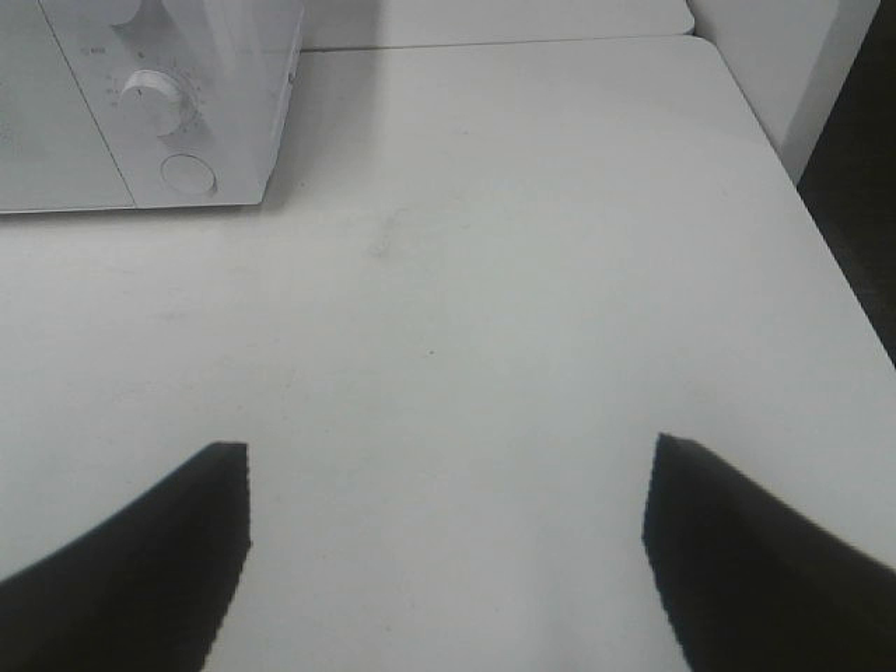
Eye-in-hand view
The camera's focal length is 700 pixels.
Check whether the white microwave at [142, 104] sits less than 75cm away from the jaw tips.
yes
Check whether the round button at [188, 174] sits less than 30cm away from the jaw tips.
no
